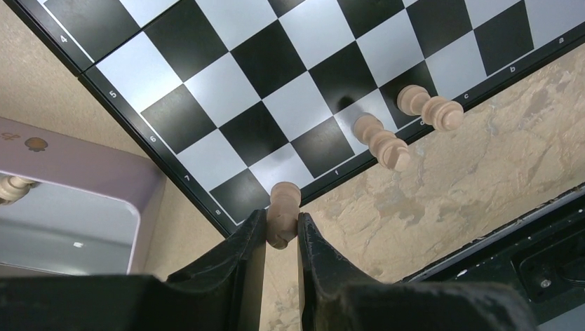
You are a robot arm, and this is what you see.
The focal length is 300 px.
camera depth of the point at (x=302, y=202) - 8.4 inches
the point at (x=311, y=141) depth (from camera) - 7.6 inches
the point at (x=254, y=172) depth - 7.8 inches
